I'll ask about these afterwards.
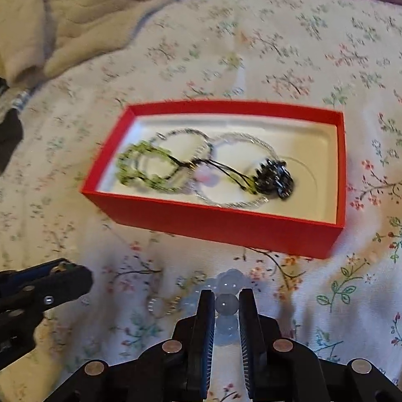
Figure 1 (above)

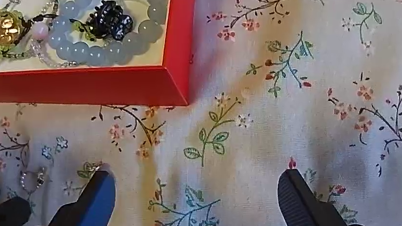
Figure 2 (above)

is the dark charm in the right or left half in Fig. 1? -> right
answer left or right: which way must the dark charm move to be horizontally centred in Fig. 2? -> right
